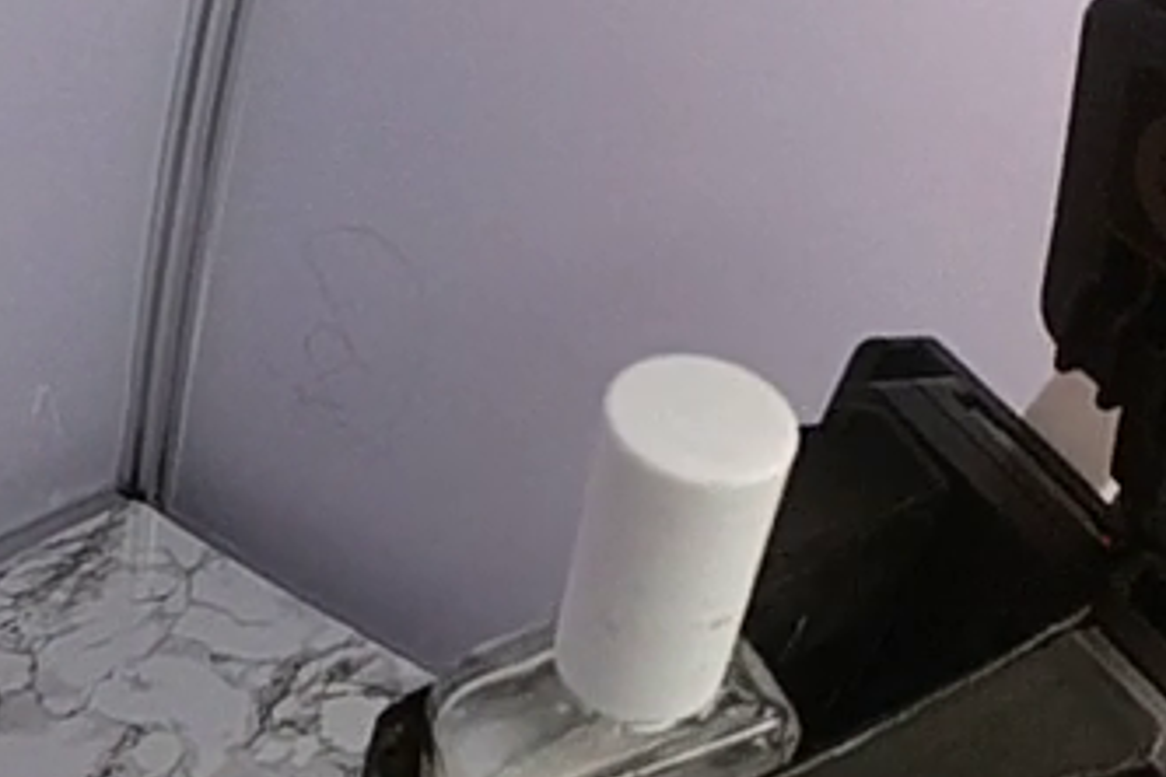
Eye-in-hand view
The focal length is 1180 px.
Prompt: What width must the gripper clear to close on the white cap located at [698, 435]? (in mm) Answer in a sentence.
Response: The true width of the white cap located at [698, 435] is 15 mm.

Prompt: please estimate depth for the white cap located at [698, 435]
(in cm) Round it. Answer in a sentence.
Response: The camera is separated from the white cap located at [698, 435] by 9 cm.

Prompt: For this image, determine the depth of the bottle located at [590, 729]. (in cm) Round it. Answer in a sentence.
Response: The bottle located at [590, 729] appears at a camera distance of 11 cm.

